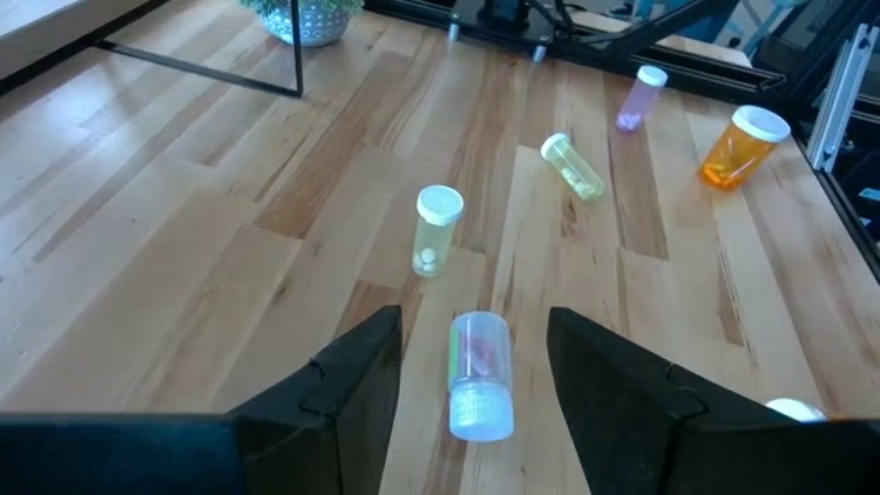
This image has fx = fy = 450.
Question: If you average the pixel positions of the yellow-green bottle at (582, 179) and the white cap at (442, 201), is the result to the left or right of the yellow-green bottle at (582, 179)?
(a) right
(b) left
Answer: (b)

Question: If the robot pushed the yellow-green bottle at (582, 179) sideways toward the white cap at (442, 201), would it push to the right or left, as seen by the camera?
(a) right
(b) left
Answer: (b)

